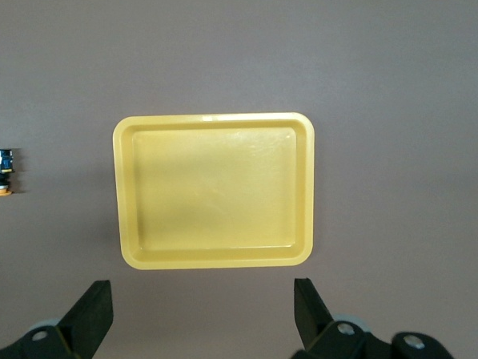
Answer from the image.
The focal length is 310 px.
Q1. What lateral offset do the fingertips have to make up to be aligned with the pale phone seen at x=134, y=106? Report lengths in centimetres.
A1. I can't spot any pale phone.

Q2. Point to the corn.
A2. I don't see the corn anywhere in the frame.

Q3. Point to a yellow tray.
A3. x=126, y=194

